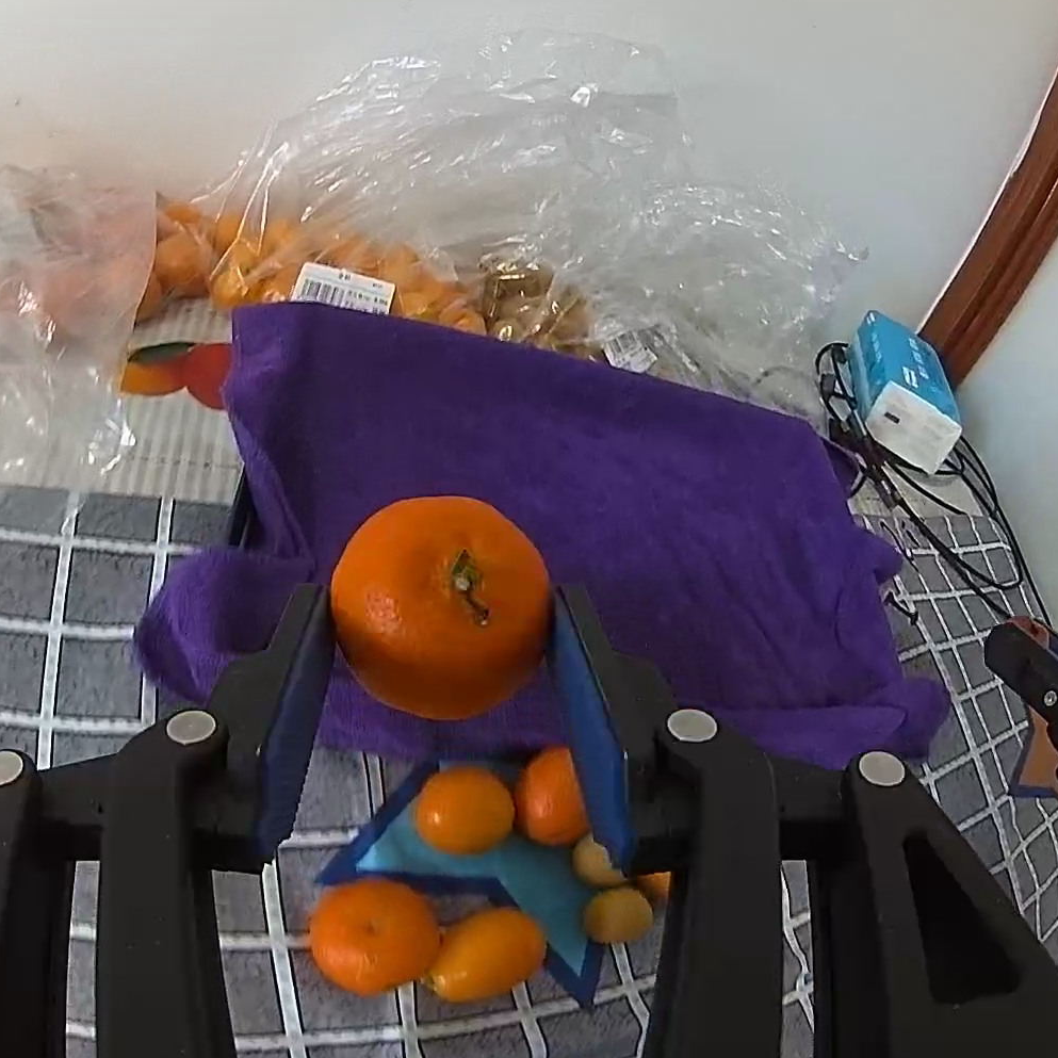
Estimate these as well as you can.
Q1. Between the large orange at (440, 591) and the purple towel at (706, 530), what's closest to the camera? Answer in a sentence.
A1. The large orange is the nearer one.

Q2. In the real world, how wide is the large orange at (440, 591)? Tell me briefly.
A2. 0.038 metres or so.

